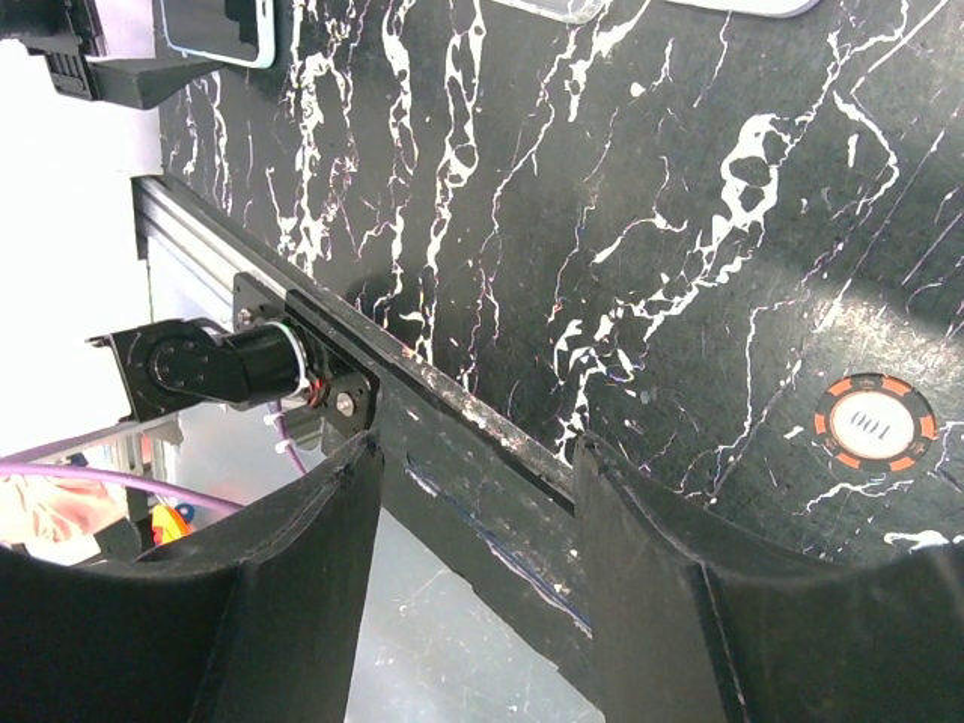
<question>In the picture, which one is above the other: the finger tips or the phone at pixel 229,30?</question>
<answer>the phone at pixel 229,30</answer>
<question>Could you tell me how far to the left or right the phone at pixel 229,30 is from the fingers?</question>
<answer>18.3 cm left</answer>
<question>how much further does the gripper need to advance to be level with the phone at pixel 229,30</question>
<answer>roughly 37.9 cm</answer>
